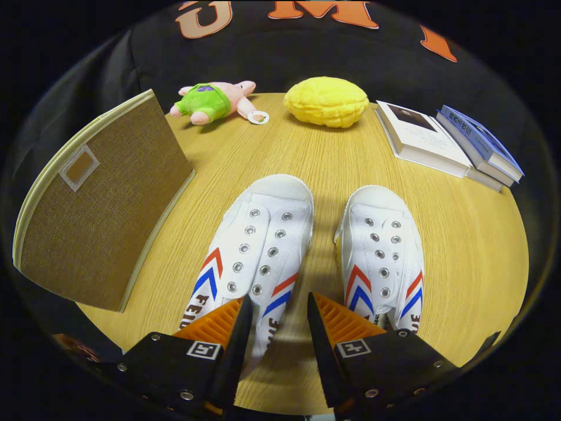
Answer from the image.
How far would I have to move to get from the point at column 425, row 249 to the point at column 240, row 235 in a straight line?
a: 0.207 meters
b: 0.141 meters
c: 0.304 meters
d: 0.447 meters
a
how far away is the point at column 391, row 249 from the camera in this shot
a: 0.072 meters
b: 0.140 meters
b
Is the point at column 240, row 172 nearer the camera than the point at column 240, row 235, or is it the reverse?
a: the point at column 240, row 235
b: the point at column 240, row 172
a
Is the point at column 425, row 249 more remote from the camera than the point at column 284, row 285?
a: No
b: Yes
b
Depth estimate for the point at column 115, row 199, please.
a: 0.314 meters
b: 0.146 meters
b
